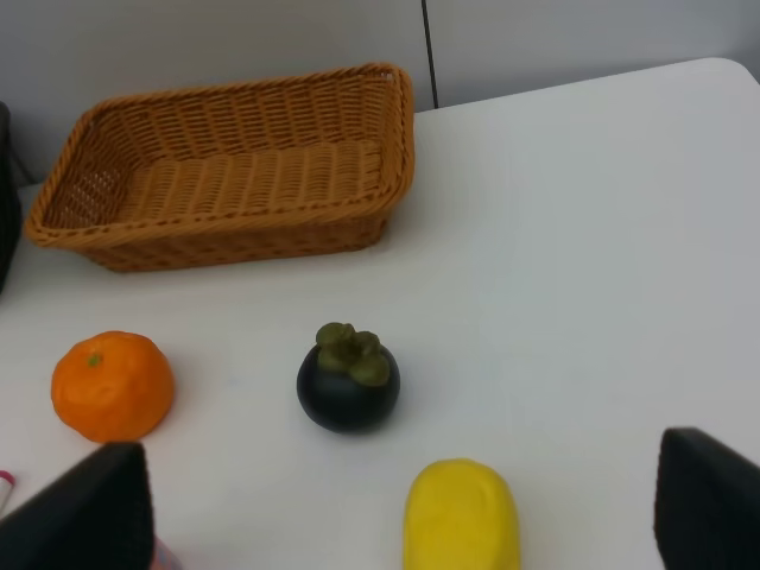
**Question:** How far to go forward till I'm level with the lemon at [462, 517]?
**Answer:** The forward offset of the lemon at [462, 517] from the gripper's fingertips along the gripper's pointing direction is 16.7 cm.

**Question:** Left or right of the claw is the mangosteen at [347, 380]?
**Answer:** In this image, the mangosteen at [347, 380] sits on the gripper's left.

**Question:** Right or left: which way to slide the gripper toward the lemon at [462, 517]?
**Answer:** With respect to the fingers, the lemon at [462, 517] is located on the right.

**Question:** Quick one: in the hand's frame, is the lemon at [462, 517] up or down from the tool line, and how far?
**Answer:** For the arm to point straight at the lemon at [462, 517], its up/down shift in the gripper's own frame is 15.3 cm down.

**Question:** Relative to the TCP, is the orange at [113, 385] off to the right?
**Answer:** No

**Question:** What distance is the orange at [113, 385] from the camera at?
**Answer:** The image puts the orange at [113, 385] at a depth of 44.0 cm.

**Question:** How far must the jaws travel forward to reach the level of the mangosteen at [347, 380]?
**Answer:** The forward distance from the fingertips along the tool axis to the mangosteen at [347, 380] is 25.9 cm.

